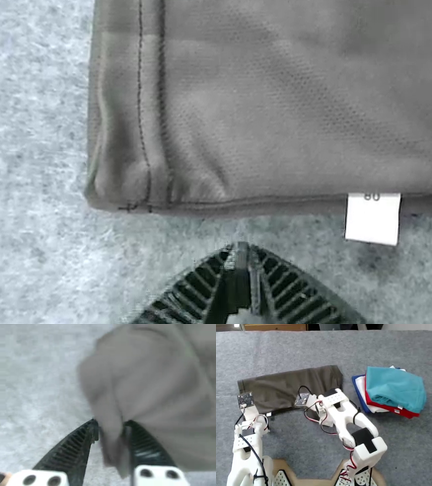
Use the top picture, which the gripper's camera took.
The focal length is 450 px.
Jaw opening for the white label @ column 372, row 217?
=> Roughly 1.4 cm
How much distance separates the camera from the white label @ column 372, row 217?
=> Roughly 12.4 cm
